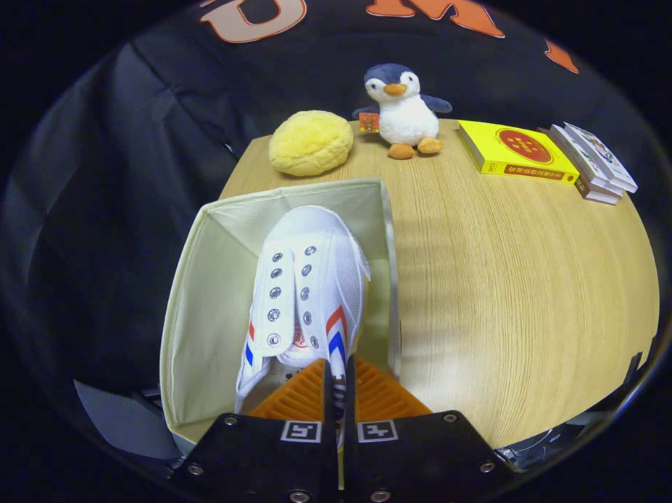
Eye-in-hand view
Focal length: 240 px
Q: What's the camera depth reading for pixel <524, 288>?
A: 25.4 cm
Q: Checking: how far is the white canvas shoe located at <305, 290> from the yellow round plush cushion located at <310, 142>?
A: 31.2 cm
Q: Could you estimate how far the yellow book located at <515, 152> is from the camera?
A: 33.1 cm
